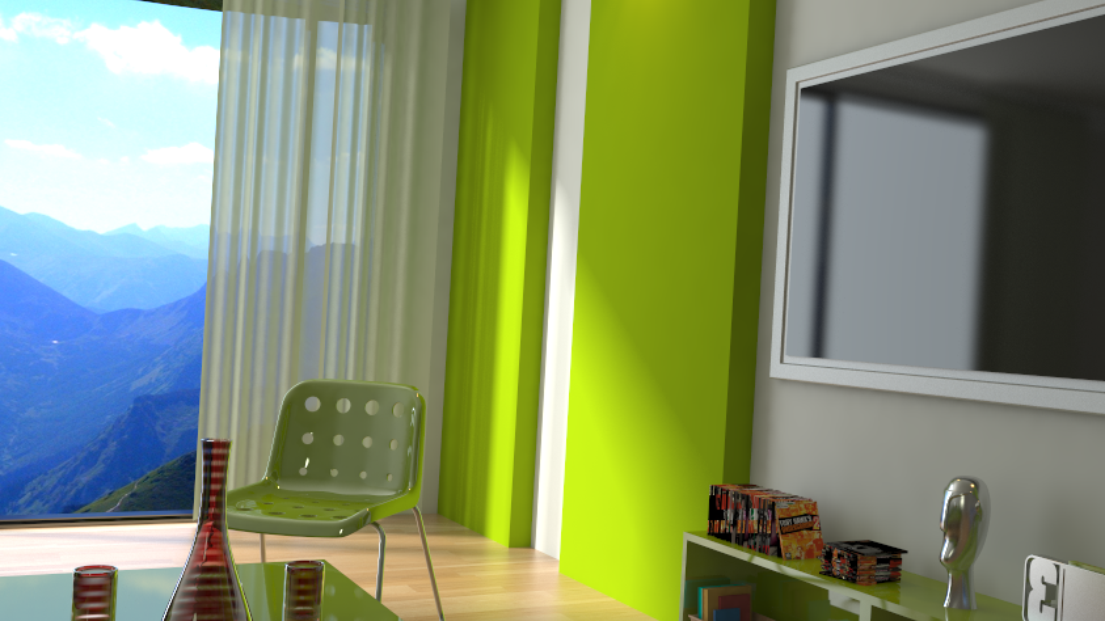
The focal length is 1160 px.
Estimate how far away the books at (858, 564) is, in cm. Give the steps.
Edges: (822, 552), (900, 570)
Physical size ≈ 20.1 cm
Apparent size = sqrt((900 - 822)^2 + (570 - 552)^2) = 80 px
Depth = focal length * physical size / apparent size = 1160 * 20.1 / 80 = 291.4 cm
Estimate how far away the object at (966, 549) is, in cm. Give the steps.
Edges: (969, 477), (955, 609)
Physical size ≈ 30.3 cm
Apparent size = sqrt((969 - 955)^2 + (609 - 477)^2) = 133 px
Depth = focal length * physical size / apparent size = 1160 * 30.3 / 133 = 264.3 cm
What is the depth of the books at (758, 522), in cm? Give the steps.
Edges: (708, 507), (821, 536)
Physical size ≈ 32.7 cm
Apparent size = sqrt((821 - 708)^2 + (536 - 507)^2) = 117 px
Depth = focal length * physical size / apparent size = 1160 * 32.7 / 117 = 324.2 cm
